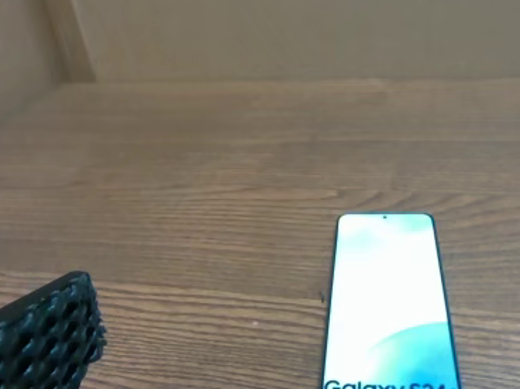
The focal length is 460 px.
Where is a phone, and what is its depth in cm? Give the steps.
Pixel: (392, 347)
Edges: (330, 300), (446, 300)
Span in pixels = 446 - 330 = 116 px
Actual span ≈ 7.2 cm
Depth = focal length * actual span / span in pixels = 460 * 7.2 / 116 = 28.6 cm
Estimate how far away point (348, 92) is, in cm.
58.9
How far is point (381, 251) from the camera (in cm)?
32.6
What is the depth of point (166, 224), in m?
0.388
